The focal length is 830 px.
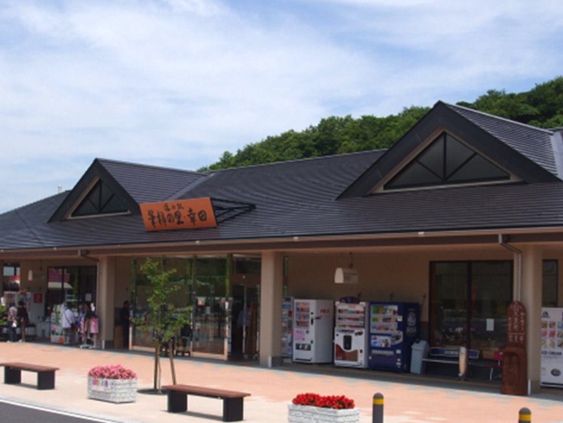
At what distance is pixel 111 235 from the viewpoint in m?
26.9

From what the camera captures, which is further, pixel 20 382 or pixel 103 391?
pixel 20 382

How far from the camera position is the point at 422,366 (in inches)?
843

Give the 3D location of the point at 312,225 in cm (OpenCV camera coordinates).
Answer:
(78, 35, 2084)

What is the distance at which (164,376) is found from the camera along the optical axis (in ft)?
64.0

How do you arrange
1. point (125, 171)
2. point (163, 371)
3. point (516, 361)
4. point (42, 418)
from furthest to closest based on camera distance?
point (125, 171)
point (163, 371)
point (516, 361)
point (42, 418)

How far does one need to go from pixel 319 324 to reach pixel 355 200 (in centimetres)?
382

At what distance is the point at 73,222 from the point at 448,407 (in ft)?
64.7

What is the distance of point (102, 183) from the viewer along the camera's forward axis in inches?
1207

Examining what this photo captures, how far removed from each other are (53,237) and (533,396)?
18665 mm

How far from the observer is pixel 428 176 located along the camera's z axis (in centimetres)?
2096

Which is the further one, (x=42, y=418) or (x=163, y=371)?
(x=163, y=371)

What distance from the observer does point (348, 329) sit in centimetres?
2267

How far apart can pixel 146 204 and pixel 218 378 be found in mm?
7980

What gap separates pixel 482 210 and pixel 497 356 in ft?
13.2

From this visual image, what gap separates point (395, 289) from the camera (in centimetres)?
2273

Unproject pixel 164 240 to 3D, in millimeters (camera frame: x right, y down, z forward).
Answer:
(-3425, 859, 24122)

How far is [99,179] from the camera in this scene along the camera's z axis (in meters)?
30.6

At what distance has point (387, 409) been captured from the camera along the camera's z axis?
14897mm

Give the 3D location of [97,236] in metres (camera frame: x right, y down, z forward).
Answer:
(-6.13, 0.85, 27.41)

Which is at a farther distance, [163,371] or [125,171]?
[125,171]

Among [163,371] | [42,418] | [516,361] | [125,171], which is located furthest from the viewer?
[125,171]

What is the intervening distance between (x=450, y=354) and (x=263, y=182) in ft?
31.6
